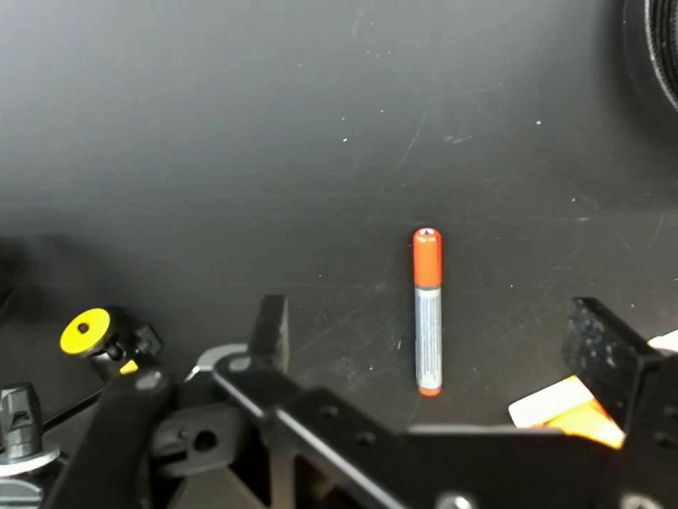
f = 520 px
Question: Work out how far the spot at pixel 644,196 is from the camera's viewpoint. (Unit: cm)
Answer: Maybe 35.1 centimeters.

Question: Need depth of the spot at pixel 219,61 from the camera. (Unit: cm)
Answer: Depth: 30.7 centimeters.

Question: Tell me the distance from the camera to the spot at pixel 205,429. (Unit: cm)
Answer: I'd estimate 11.2 centimeters.

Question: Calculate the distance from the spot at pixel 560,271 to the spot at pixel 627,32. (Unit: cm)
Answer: Estimated: 15.7 centimeters.

